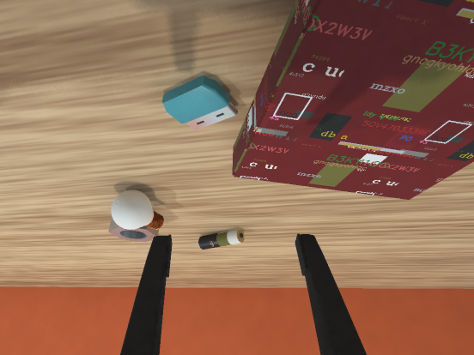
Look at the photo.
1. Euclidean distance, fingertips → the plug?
7 centimeters
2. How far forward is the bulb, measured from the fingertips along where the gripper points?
8 centimeters
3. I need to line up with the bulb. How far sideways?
Left by 7 centimeters
